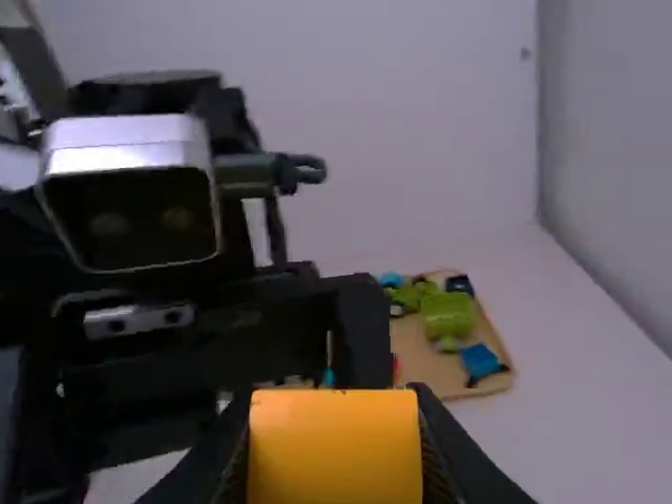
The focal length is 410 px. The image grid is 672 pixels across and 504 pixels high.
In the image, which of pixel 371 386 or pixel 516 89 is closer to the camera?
pixel 371 386

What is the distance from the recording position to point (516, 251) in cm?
72.2

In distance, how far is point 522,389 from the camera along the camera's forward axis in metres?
0.464

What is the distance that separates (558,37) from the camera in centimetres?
63.2

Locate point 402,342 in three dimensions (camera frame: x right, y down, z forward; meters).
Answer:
(0.090, 0.118, 0.566)

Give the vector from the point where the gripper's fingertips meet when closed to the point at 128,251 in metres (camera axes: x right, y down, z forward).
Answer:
(-0.053, -0.036, 0.008)

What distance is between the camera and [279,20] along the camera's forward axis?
647 mm

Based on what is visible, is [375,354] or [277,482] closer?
[277,482]

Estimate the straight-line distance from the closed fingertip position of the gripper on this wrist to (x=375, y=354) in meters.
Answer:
0.045

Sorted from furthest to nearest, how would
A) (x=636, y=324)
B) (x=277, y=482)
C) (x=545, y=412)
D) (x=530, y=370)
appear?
1. (x=636, y=324)
2. (x=530, y=370)
3. (x=545, y=412)
4. (x=277, y=482)

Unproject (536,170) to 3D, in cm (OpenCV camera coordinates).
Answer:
(36.2, -15.7, 74.6)

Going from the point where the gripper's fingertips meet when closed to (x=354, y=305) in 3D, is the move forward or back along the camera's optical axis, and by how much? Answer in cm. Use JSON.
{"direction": "forward", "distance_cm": 5.7}

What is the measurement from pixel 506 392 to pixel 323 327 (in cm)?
38.2

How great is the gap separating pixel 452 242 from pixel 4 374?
0.756 metres

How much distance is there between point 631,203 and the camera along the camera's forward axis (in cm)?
52.0

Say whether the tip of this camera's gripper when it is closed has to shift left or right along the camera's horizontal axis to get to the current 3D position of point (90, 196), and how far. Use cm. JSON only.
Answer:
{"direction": "left", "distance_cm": 5.5}

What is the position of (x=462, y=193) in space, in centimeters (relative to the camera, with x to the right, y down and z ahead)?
(23.4, -11.8, 76.9)

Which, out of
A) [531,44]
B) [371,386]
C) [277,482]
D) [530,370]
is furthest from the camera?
[531,44]

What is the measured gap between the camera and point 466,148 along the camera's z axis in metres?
0.731

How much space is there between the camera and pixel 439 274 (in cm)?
69.3

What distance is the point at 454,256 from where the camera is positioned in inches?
29.51

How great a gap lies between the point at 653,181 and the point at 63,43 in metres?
0.879

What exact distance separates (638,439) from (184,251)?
465 millimetres

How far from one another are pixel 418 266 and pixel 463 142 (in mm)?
233

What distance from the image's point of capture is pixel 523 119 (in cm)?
70.5

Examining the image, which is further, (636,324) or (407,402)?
(636,324)

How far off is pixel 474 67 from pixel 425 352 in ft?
1.532
